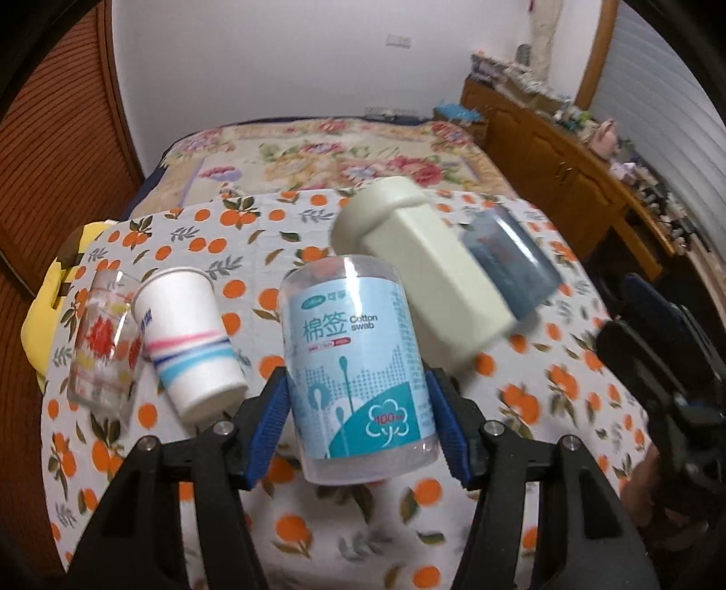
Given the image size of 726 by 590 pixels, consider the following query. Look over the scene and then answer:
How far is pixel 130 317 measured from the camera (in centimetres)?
15.2

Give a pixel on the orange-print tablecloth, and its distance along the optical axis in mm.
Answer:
[318,522], 136 mm

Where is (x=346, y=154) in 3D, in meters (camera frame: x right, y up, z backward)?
(-0.051, 0.529, -0.903)

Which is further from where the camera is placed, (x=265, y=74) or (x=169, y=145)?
(x=169, y=145)

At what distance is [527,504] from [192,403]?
0.823 ft

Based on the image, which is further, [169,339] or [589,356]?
[589,356]

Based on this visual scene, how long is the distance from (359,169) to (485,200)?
1.985 ft

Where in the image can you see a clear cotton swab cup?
(356, 368)

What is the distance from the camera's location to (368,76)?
4.932 feet

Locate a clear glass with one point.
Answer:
(102,345)

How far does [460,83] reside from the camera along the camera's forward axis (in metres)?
1.596

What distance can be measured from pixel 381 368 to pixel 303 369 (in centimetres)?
2.8

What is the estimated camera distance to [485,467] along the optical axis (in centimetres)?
6.1

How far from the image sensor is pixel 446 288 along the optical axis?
164 mm

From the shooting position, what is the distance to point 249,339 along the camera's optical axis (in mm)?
203

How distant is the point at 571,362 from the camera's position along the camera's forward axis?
0.223 meters

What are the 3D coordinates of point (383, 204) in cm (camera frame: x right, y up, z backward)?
(1.5, 6.5, -18.0)

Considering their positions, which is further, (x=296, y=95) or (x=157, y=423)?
(x=296, y=95)

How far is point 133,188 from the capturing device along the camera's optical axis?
2.543 ft

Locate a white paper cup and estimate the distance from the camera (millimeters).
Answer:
(191, 345), 138 millimeters

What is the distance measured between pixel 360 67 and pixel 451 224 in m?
1.898
